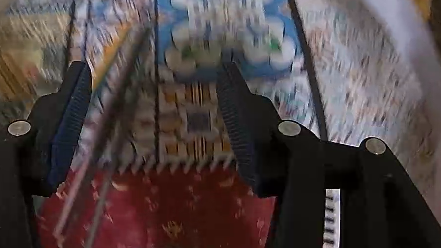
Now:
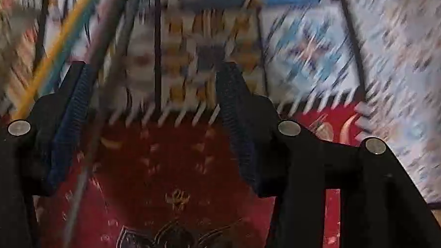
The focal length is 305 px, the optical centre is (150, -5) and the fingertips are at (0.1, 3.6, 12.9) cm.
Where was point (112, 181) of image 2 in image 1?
[121, 215]
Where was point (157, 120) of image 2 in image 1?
[156, 169]
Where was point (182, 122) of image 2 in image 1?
[176, 170]
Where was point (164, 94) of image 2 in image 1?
[161, 150]
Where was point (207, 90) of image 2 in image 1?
[195, 147]
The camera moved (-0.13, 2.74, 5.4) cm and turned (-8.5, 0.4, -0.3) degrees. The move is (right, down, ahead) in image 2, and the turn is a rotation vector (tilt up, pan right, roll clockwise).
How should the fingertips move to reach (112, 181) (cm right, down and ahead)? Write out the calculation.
Match in image 1: (121, 215)
Lens distortion: too large to triangulate
Depth ≈ 15.7 cm
Right of the camera ≈ -2.2 cm
Down from the camera ≈ 11.2 cm
From the fingertips = (right, down, depth) − fingertips = (-2.2, 11.2, 15.7) − (0.1, 3.6, 12.9) = (-2.3, 7.6, 2.8) cm
Is that point where the fingertips would close? no
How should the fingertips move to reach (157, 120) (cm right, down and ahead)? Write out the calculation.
Match in image 1: (156, 169)
Lens distortion: too large to triangulate
Depth ≈ 17.2 cm
Right of the camera ≈ 0.4 cm
Down from the camera ≈ 7.5 cm
From the fingertips = (right, down, depth) − fingertips = (0.4, 7.5, 17.2) − (0.1, 3.6, 12.9) = (0.3, 3.9, 4.3) cm
Is that point where the fingertips would close? no
